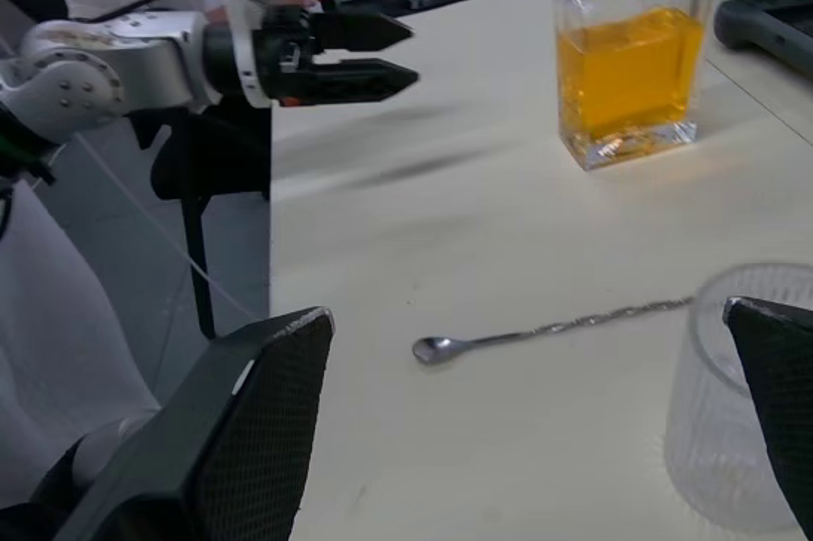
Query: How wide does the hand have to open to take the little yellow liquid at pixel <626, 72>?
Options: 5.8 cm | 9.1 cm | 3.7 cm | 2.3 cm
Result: 9.1 cm
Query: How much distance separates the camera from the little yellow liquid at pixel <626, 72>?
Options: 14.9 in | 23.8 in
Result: 14.9 in
